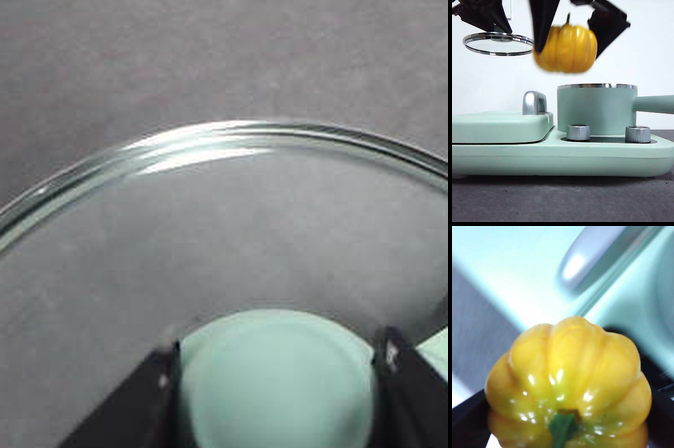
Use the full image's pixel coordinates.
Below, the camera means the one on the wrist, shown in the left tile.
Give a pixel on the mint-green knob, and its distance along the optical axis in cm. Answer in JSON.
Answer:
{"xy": [280, 413], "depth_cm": 10.4}

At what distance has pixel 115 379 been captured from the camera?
6.69 inches

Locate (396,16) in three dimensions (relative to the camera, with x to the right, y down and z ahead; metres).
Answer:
(0.121, -0.147, 0.529)

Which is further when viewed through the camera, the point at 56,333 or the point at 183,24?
the point at 183,24

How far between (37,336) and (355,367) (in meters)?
0.07

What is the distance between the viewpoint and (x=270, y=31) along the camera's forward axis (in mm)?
522

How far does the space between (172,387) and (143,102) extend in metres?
0.40

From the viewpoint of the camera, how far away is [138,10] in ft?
1.74

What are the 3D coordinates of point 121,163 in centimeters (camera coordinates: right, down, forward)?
(-2.2, -1.3, 16.9)

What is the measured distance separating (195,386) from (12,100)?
41.5cm

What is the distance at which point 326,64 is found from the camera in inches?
19.96

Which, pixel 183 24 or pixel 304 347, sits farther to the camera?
pixel 183 24

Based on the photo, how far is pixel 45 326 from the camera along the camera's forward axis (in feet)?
0.50

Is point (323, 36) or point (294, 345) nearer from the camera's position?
point (294, 345)

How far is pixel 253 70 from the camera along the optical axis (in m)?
0.50

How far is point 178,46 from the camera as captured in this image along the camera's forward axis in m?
0.51

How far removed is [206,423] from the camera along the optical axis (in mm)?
103
